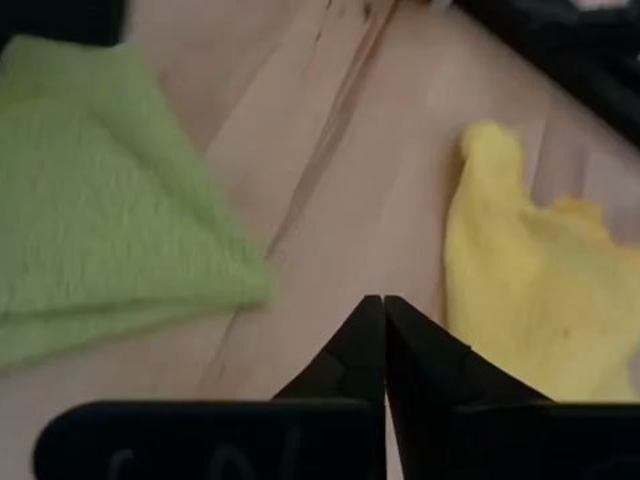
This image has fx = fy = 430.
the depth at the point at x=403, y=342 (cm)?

7.8 centimetres

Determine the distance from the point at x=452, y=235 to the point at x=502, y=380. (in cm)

18.2 centimetres

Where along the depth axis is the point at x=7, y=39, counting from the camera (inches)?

6.6 inches

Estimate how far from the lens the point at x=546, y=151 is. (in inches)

11.8 inches

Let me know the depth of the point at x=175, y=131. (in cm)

20.2 centimetres

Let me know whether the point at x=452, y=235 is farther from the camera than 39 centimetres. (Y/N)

N

